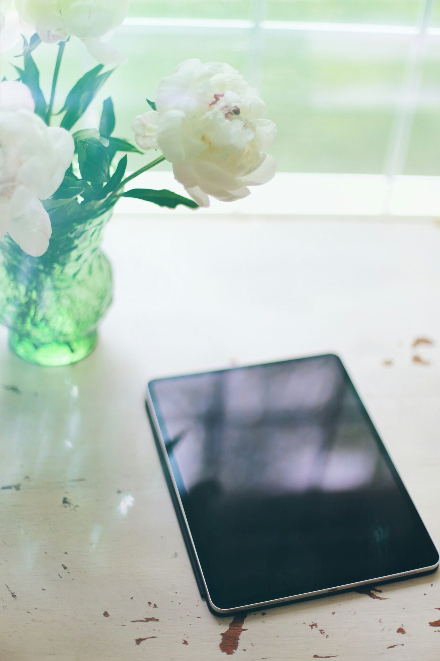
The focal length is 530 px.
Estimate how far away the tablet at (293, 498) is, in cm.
56.5
